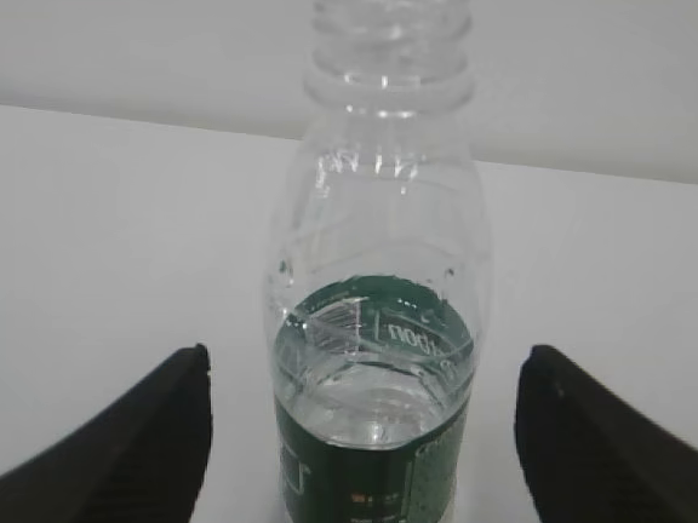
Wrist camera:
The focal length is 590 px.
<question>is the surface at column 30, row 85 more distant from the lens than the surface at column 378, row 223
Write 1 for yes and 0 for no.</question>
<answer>1</answer>
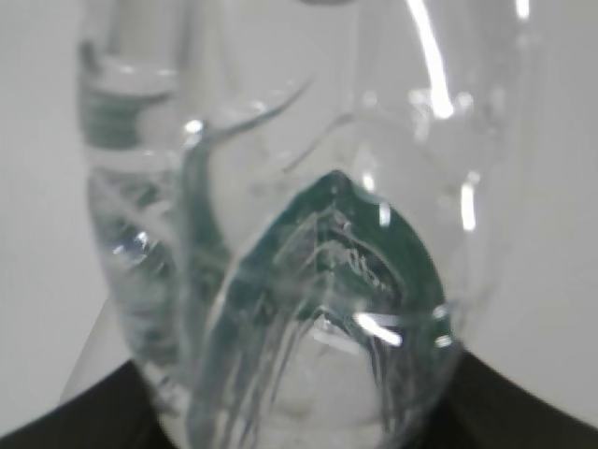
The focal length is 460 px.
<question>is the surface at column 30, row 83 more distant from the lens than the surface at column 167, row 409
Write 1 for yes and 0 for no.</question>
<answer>1</answer>
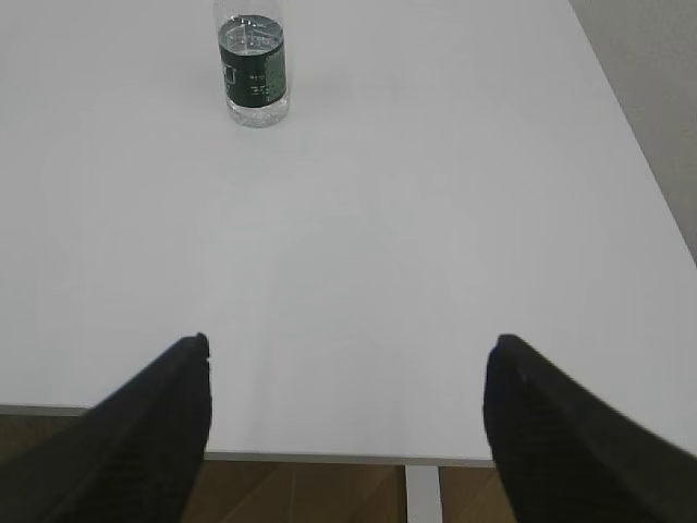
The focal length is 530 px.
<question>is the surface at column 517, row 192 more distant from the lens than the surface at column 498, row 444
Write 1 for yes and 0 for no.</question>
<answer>1</answer>
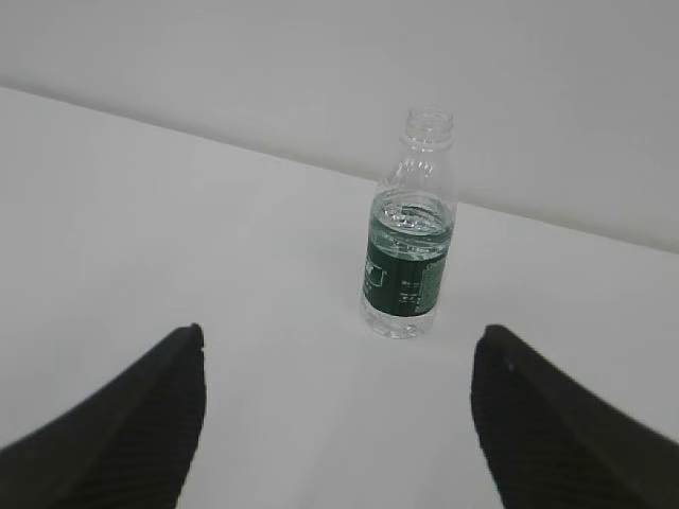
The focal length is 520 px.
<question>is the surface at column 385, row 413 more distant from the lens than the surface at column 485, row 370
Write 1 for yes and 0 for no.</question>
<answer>1</answer>
